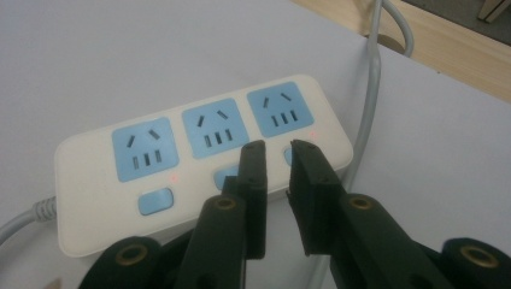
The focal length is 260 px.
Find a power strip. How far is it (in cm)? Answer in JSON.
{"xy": [142, 167], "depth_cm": 14.6}
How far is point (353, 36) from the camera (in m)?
0.23
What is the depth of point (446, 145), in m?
0.19
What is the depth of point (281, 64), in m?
0.22
